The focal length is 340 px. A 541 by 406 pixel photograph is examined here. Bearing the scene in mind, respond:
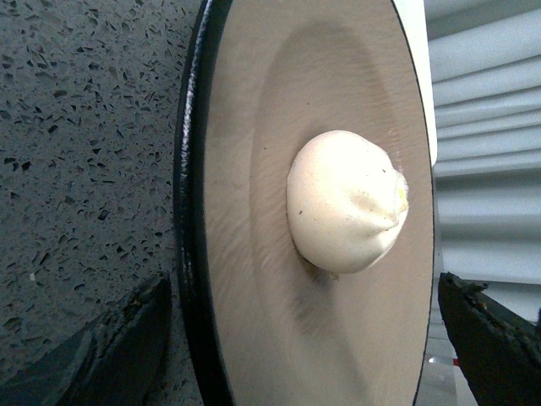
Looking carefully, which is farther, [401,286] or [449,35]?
[449,35]

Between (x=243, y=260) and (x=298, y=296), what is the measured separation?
0.060 m

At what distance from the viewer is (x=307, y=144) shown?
0.128 meters

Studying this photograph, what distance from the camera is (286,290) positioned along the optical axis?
0.401 ft

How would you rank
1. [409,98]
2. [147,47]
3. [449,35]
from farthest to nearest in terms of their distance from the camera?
[449,35]
[409,98]
[147,47]

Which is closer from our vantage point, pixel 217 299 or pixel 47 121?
pixel 217 299

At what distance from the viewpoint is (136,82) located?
105mm

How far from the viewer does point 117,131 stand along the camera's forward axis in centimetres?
9.9

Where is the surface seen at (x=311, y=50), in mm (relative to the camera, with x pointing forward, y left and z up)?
(134, -16, 63)

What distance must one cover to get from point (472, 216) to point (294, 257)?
1.728 feet

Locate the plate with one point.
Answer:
[245, 211]

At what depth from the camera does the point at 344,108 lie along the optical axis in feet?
0.556

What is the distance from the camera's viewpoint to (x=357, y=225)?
0.113 metres

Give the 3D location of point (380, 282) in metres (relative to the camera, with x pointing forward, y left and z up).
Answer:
(0.201, -0.066, -0.045)

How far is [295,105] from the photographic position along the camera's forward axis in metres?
0.135

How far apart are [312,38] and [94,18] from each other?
7.5 cm

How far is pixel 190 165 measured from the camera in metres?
0.057

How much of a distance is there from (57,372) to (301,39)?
0.120 meters

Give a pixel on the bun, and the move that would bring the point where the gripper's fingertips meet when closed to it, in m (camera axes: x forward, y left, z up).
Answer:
(347, 199), offset (0.012, -0.017, 0.025)
